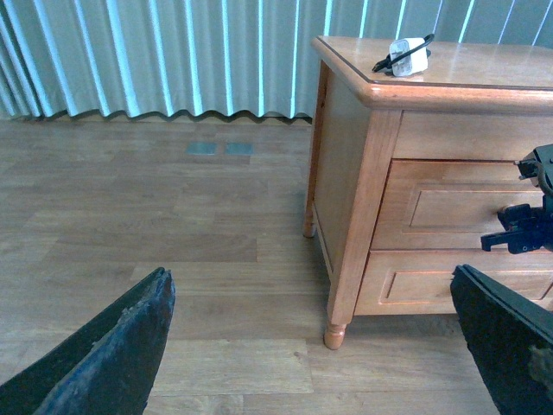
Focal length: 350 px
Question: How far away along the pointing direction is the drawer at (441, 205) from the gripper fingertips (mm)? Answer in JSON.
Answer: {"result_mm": 332}

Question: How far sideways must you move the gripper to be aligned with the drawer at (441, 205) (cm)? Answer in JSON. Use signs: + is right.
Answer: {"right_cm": 21.5}

